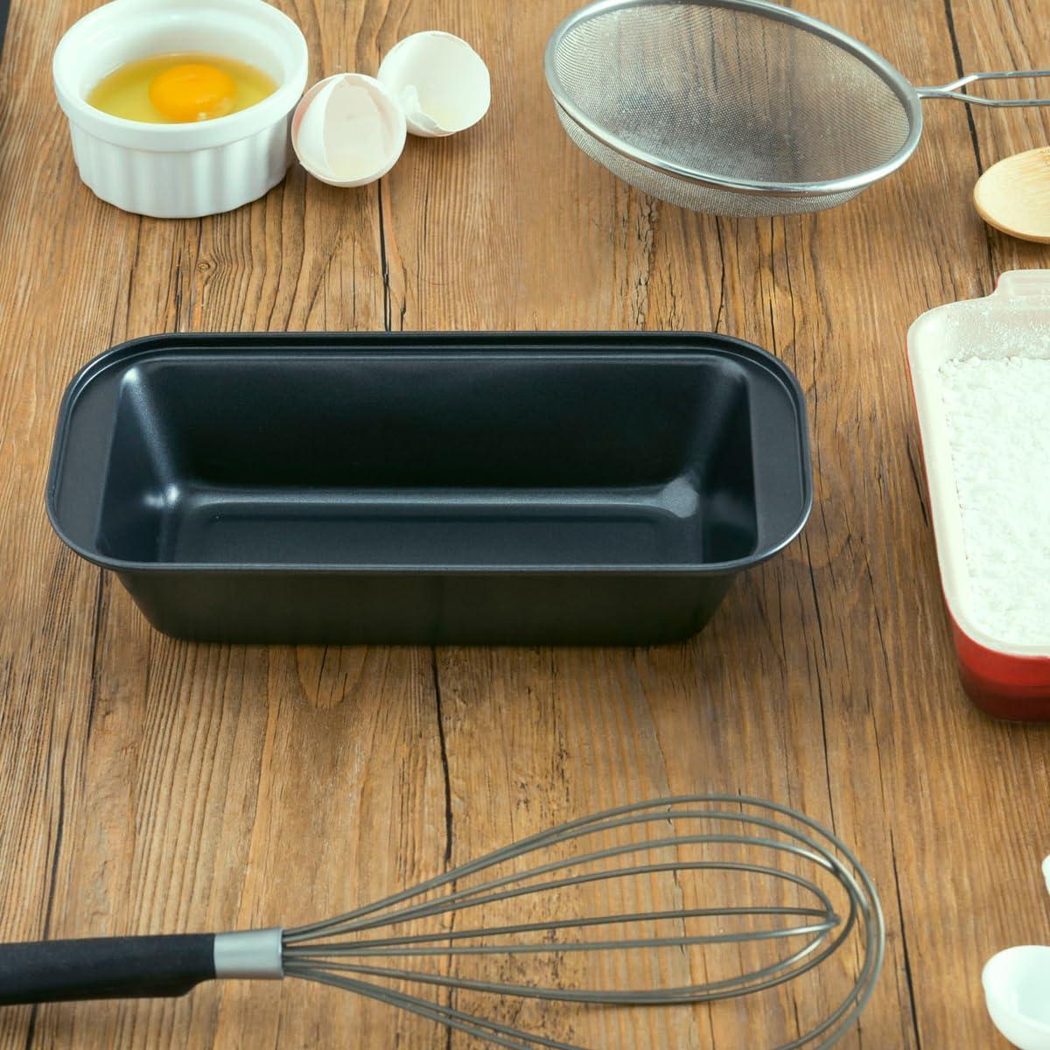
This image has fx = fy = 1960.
Prompt: In this image, is the cracked eggshell at (348, 130) over 33 centimetres away from the camera? Format: JSON
Response: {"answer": true}

Prompt: Quick check: how far is the ridged ramekin exterior at (183, 173) from the cracked eggshell at (348, 130)? Measure in centimetres. Round it. Format: JSON
Response: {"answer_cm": 7}

Prompt: Depth-wise, how much farther is the ridged ramekin exterior at (183, 173) than point (113, 822)? Measure in centimetres. Round it. Format: JSON
Response: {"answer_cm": 12}

Prompt: Could you tell me how far apart the orange egg yolk at (193, 93) and the black loaf pan at (430, 485) really are? Measure in centimetres. Round it. Format: JSON
Response: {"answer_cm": 18}

Prompt: Depth reading at the orange egg yolk? Measure in centimetres. Round it. Format: JSON
Response: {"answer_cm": 73}

Prompt: Give me the depth of the black loaf pan at (430, 485). Measure in centimetres. Round it. Format: JSON
Response: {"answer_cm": 68}

Prompt: How far is point (818, 402) from me, looking through this camera? Measure in centimetres. Round it. Format: JSON
Response: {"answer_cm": 70}

